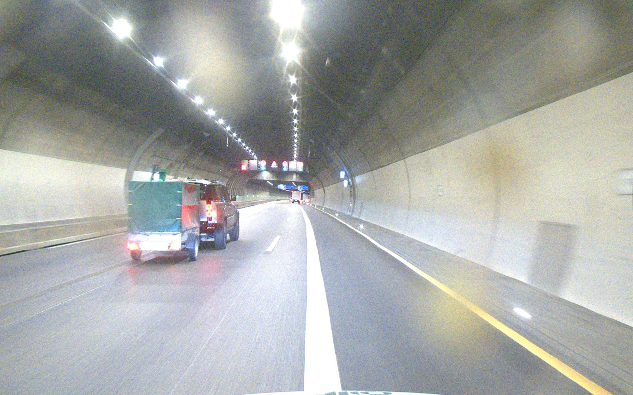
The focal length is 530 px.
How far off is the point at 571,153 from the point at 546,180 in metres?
1.06

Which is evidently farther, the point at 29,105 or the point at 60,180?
the point at 60,180

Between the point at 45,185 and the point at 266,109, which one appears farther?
the point at 266,109

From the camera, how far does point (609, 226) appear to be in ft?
24.4

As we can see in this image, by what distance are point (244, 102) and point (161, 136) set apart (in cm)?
665

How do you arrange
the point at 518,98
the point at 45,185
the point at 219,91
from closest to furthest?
the point at 518,98 → the point at 45,185 → the point at 219,91

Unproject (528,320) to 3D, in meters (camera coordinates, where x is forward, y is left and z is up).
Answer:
(6.69, -2.60, -1.51)

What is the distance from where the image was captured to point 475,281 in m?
9.81

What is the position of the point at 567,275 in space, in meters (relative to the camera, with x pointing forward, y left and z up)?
(8.34, -3.85, -1.21)

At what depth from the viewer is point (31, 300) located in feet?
24.9

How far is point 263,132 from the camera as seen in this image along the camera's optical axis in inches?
2252

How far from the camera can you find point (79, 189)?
2973 centimetres

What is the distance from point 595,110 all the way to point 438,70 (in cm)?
575

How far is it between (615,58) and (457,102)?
625cm

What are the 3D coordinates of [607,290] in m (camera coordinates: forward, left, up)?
(7.19, -3.86, -1.24)

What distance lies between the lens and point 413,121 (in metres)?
17.7

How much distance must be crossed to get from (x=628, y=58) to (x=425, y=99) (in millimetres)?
8823

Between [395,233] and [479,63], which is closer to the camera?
[479,63]

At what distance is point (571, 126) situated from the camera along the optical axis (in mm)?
8252

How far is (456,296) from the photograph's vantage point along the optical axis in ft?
28.1

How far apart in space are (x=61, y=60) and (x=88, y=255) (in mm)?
10826

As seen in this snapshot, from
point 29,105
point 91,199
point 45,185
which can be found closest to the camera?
point 29,105

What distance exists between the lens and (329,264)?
1226 cm
